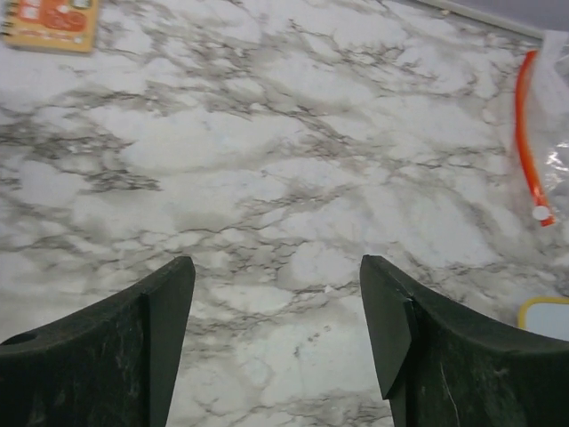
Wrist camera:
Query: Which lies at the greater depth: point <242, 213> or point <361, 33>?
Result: point <361, 33>
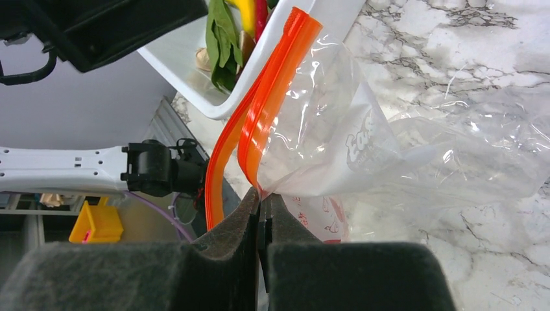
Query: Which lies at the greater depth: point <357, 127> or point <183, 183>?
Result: point <183, 183>
